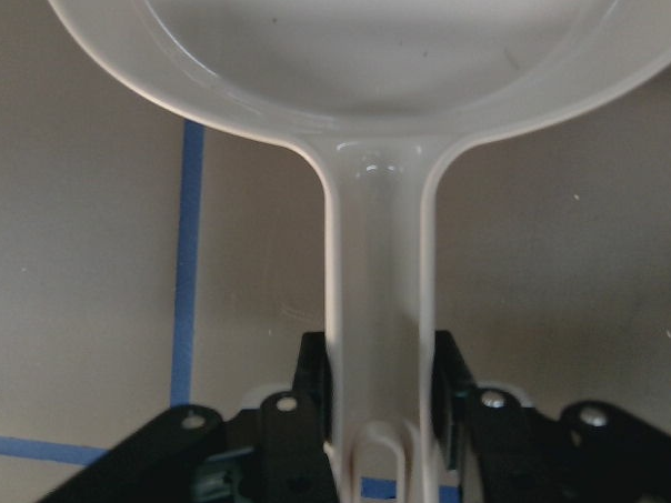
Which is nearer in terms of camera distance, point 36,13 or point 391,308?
point 391,308

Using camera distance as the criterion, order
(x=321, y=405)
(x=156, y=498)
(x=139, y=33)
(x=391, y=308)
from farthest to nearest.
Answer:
(x=139, y=33), (x=391, y=308), (x=321, y=405), (x=156, y=498)

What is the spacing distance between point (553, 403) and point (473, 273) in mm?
71

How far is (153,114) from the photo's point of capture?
0.797 feet

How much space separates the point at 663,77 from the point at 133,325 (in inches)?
10.52

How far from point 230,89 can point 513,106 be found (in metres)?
0.107

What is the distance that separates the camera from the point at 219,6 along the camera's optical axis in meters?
0.196

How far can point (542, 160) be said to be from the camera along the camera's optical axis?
23.1 centimetres

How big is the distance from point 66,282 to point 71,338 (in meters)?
0.027

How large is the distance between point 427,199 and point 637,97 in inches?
5.71

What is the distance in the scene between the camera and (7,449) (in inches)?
10.37

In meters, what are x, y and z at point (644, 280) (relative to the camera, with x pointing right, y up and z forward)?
(0.139, -0.013, 0.232)

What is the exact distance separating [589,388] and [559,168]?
0.102m

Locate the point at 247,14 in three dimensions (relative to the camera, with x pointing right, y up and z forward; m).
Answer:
(-0.034, 0.090, 0.197)

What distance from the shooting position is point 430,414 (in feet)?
0.472

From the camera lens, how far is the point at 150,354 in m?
0.253

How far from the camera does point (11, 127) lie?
249 millimetres

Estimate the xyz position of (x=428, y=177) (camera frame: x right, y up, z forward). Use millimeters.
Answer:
(26, 21, 144)

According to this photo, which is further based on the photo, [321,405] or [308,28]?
[308,28]

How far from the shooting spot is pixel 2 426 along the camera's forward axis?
0.262 metres

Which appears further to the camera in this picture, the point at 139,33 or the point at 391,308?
the point at 139,33

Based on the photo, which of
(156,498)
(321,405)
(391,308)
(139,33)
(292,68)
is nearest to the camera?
(156,498)

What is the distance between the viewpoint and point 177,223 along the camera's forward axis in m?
0.246
